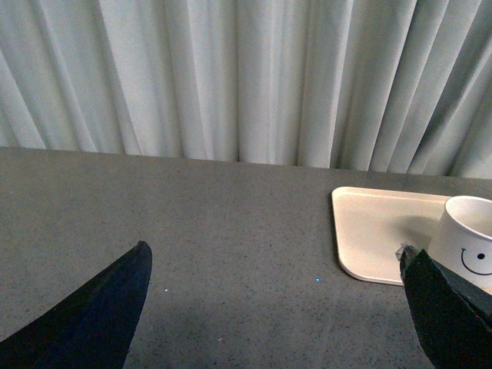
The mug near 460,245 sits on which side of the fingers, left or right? Right.
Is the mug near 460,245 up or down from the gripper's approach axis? Down.
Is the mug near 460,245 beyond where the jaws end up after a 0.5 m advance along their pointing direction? No.
